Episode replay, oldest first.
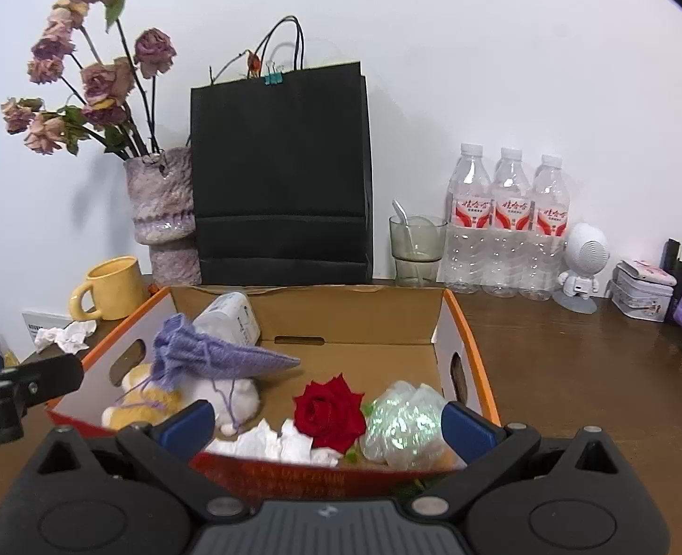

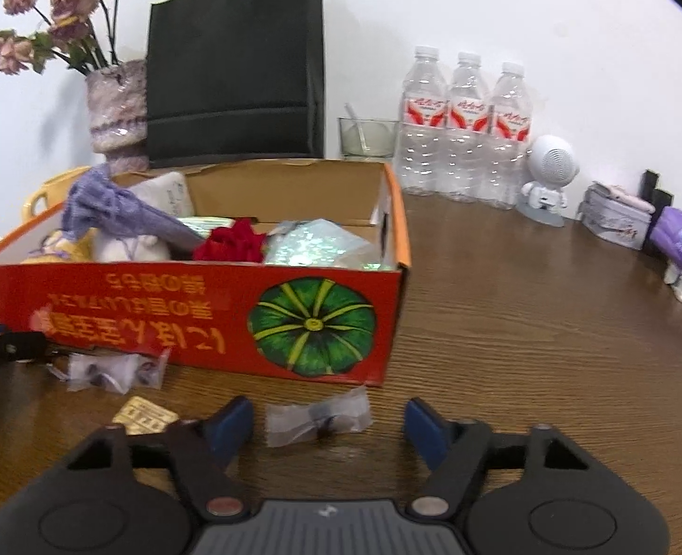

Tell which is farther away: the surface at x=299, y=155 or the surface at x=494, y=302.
The surface at x=299, y=155
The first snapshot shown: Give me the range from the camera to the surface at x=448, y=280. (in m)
Approx. 0.513 meters
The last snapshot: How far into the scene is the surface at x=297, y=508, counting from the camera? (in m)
Approx. 0.051 meters
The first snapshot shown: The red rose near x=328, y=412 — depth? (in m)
Approx. 0.235 meters
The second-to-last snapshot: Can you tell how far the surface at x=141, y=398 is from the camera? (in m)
Approx. 0.224 meters
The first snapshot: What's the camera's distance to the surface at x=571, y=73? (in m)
Approx. 0.390 meters
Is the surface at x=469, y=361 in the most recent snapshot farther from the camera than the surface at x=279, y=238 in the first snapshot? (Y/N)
N
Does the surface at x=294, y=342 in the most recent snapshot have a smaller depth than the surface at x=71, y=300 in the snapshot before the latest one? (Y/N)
Y
